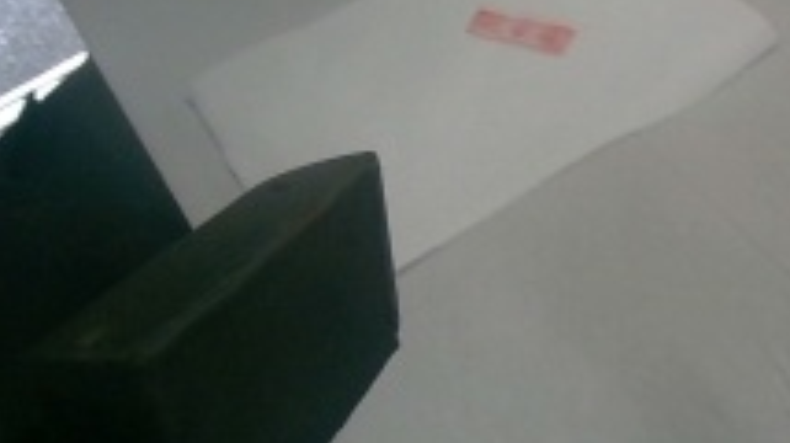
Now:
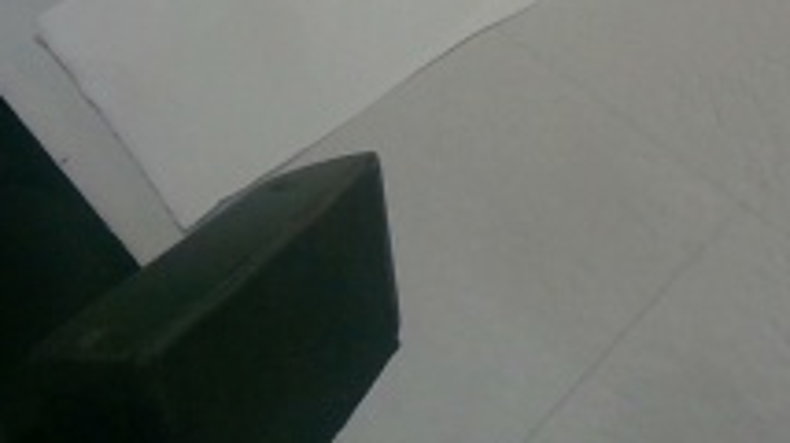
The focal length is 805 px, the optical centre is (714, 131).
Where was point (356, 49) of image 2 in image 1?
[493, 145]
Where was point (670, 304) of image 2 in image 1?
out of view
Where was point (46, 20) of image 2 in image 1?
[198, 82]
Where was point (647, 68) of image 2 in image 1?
out of view
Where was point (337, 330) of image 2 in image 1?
on the gripper
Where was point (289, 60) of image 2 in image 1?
[427, 150]
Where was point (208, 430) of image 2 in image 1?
on the gripper
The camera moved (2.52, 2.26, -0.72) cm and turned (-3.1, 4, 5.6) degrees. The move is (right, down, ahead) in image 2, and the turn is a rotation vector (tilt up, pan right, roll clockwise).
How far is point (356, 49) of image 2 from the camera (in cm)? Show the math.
Same point in image 1: (493, 145)
Lens distortion: small
With the camera's turn undone = (493, 145) rotated by (3.1, -4, -5.6) degrees = (432, 126)
Disparity in y = 126 - 49 = 77 px
Pixels from centre = 126 - 131 = -5 px
Depth = (focal length * move down - pixels from centre * move ahead) / disparity = (805 * 2.26 - (-5) * (-0.72)) / 77 = (1819.3 - 3.6) / 77 = 1815.7 / 77 = 23.6 cm
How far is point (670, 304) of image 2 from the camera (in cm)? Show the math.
Same point in image 1: out of view, so can't triangulate
Depth by eye ~ 18.8 cm
